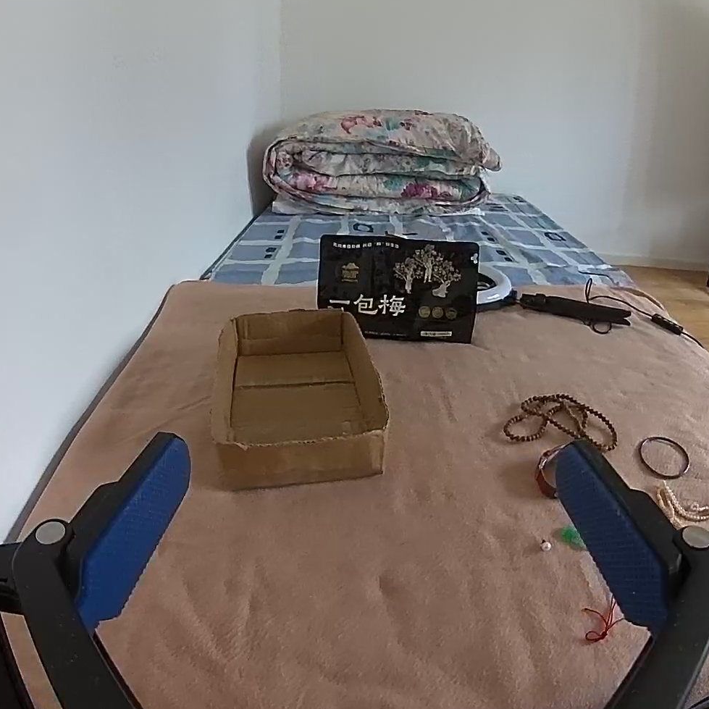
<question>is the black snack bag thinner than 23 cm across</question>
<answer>Yes</answer>
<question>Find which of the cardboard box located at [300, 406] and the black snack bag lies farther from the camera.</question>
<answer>black snack bag</answer>
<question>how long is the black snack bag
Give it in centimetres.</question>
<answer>23.4</answer>
